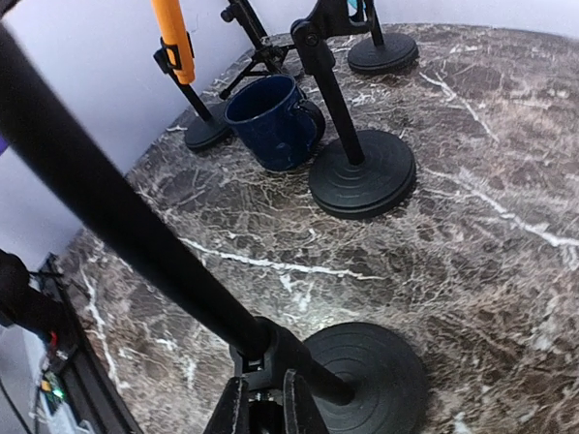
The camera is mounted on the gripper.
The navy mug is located 28.0 centimeters from the end effector's fingertips.
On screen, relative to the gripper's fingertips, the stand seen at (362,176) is higher.
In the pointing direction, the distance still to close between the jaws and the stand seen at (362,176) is 22.4 centimeters.
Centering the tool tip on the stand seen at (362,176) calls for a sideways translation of 9.0 centimeters to the right.
